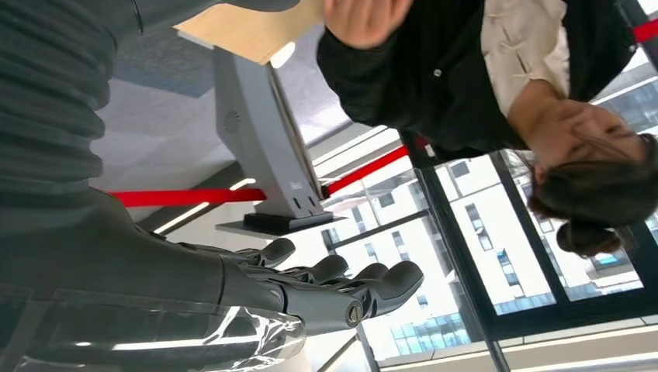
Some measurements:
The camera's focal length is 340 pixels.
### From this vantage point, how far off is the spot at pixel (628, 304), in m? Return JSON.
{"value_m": 2.5}

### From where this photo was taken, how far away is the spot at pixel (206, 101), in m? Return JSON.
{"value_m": 2.1}

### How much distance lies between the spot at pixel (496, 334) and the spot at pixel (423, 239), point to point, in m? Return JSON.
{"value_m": 1.1}

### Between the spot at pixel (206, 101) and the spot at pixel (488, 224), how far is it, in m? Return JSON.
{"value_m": 2.7}

